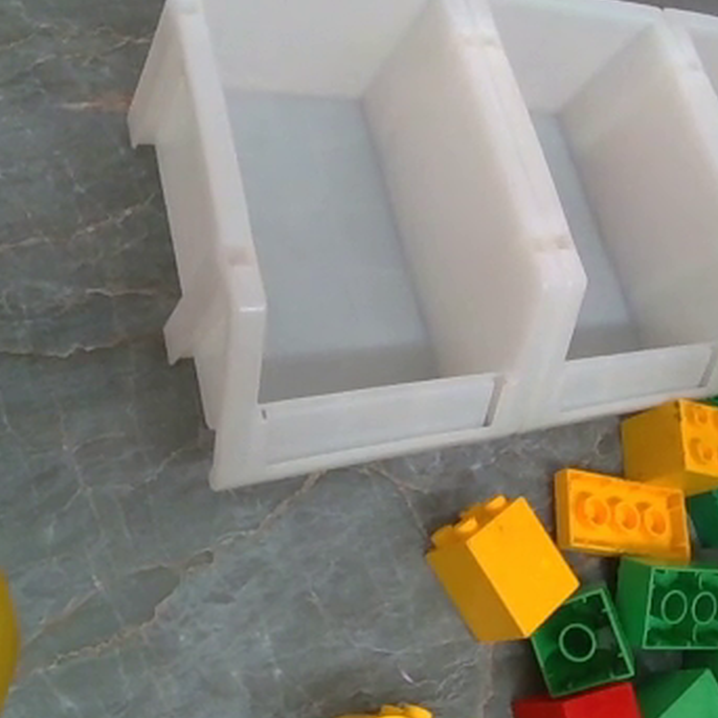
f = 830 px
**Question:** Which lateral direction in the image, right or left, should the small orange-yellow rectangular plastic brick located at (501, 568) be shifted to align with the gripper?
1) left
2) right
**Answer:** 1

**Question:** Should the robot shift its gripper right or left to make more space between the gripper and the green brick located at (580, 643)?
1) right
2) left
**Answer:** 2

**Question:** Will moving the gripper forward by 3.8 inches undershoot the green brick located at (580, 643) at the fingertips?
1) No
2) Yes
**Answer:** 2

